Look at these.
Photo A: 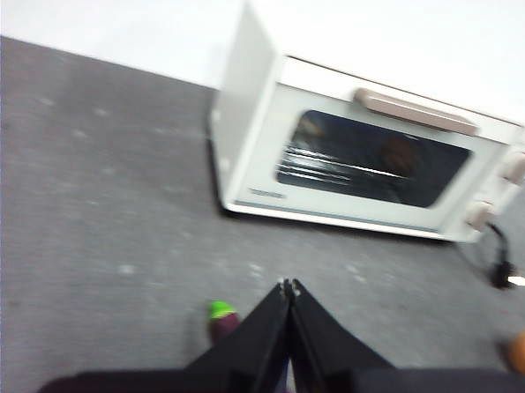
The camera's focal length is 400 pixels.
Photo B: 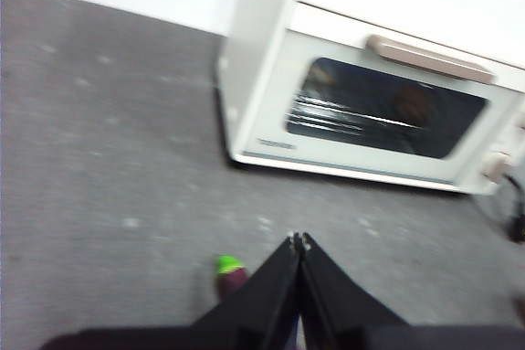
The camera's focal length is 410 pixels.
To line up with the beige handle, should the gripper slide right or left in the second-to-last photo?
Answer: Right.
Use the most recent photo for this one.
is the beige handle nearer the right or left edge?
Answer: Right.
